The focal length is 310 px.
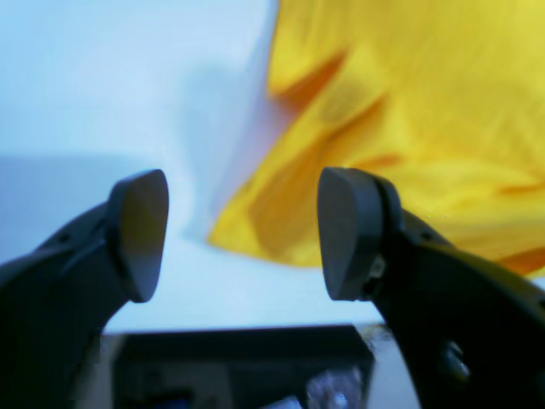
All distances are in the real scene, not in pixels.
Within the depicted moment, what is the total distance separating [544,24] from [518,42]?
0.02 metres

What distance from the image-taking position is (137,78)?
16.5 centimetres

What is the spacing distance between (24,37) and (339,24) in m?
0.17

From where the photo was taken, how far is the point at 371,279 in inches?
3.47

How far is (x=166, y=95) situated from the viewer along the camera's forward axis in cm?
16.8

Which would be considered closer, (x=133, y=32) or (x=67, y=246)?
(x=67, y=246)

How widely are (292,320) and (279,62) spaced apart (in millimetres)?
156

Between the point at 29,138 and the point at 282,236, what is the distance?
15.7 cm

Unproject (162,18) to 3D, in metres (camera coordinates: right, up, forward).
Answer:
(-0.059, 0.099, 0.161)

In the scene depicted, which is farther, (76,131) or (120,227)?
(76,131)

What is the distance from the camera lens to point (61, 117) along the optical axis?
0.543 ft

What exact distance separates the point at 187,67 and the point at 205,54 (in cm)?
1.3

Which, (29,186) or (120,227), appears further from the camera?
(29,186)

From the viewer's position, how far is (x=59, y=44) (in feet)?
0.52

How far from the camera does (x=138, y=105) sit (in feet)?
0.55

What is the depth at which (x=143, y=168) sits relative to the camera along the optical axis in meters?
0.17

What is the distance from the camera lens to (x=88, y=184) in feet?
0.57

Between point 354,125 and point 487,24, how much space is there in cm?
8.9

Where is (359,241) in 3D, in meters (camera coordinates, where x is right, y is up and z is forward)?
(0.022, -0.009, 0.081)

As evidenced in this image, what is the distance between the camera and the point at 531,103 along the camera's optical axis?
0.607 ft

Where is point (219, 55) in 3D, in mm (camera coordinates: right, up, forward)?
(-29, 81, 167)
